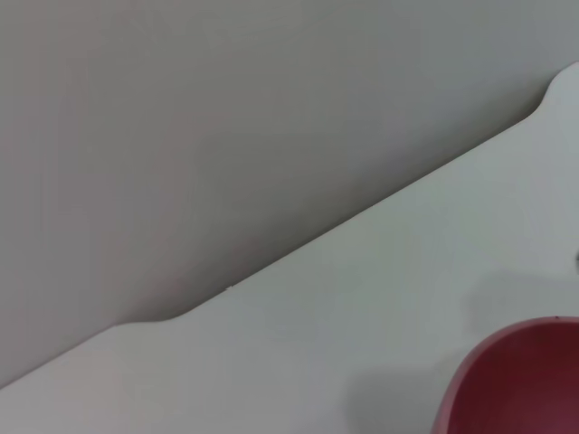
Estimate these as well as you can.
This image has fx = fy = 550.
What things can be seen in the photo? A red bowl or cup, a white surface, a grey surface
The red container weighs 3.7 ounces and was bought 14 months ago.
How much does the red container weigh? It weighs 3.7 ounces.
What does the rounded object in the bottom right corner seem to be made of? It seems to be made of smooth plastic, though it could be another glossy material.
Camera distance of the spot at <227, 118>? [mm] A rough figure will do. 344
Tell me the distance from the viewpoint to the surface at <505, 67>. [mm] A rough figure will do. 427
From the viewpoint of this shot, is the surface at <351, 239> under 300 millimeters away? No
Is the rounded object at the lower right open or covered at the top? It is open at the top, with no lid on it.
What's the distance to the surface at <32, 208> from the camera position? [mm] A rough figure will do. 324
